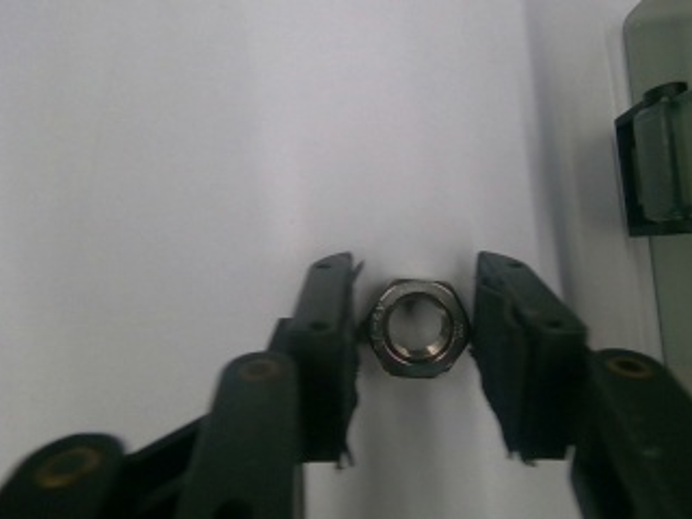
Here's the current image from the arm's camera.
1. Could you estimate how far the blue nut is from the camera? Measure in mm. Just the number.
not found
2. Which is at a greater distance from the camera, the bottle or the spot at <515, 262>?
bottle not visible
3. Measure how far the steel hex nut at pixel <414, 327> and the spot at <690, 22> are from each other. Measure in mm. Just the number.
96
